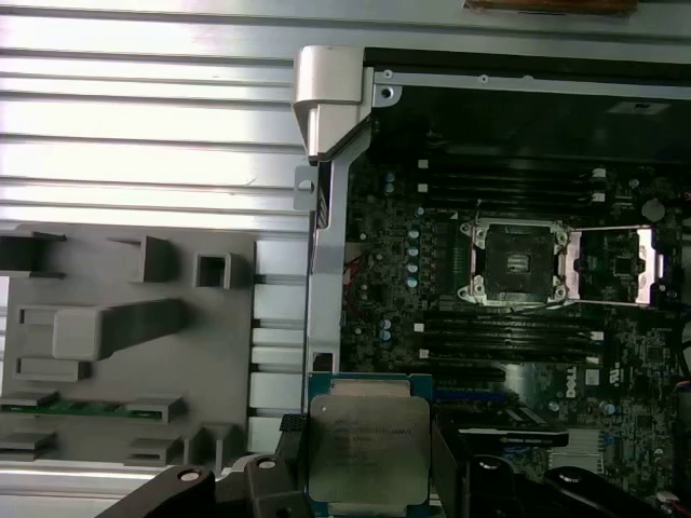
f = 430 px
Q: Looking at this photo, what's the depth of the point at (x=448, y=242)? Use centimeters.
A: roughly 36.6 centimeters
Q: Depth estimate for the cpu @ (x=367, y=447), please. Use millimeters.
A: roughly 151 millimeters
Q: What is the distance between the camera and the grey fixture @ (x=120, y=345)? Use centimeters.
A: roughly 27.1 centimeters
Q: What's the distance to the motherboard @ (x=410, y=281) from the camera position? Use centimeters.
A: roughly 35.8 centimeters
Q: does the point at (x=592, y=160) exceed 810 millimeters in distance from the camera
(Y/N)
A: N
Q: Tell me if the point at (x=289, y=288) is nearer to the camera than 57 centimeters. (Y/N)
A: Y
